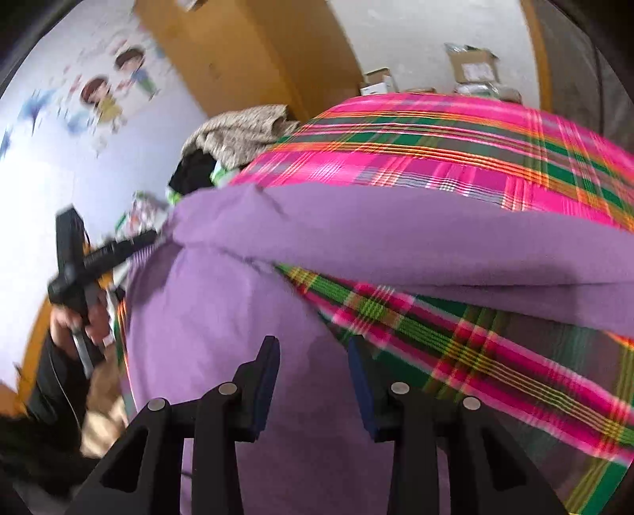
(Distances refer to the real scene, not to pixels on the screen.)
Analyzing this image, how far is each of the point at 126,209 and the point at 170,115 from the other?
25.61 inches

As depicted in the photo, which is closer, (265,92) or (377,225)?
(377,225)

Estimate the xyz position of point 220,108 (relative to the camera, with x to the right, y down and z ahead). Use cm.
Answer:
(-55.0, -98.7, 108.4)

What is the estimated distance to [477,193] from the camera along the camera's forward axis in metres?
0.17

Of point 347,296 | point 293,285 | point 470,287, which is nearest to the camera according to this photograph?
point 470,287

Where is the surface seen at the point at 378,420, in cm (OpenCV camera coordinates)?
(2.0, 4.5, 6.6)

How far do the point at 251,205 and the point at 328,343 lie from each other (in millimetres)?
190

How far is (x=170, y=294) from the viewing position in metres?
0.27

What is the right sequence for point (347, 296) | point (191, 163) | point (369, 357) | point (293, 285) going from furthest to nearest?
point (191, 163) > point (293, 285) > point (347, 296) > point (369, 357)

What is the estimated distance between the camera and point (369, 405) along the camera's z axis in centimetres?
7.3

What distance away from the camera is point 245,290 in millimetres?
209

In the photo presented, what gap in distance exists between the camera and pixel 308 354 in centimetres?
15.0

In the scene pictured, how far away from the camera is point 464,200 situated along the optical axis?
15.8cm

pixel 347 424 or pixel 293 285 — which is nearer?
pixel 347 424

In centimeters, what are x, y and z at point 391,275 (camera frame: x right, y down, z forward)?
(5.2, -0.2, 16.0)

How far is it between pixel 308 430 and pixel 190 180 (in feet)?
3.20

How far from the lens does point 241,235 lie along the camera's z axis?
24.5cm

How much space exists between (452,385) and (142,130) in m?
1.71

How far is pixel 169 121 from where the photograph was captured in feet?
3.54

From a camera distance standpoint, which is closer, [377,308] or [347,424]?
[347,424]

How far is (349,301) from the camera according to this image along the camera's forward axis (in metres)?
0.17

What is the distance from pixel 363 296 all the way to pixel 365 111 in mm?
420

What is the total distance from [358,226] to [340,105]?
462mm
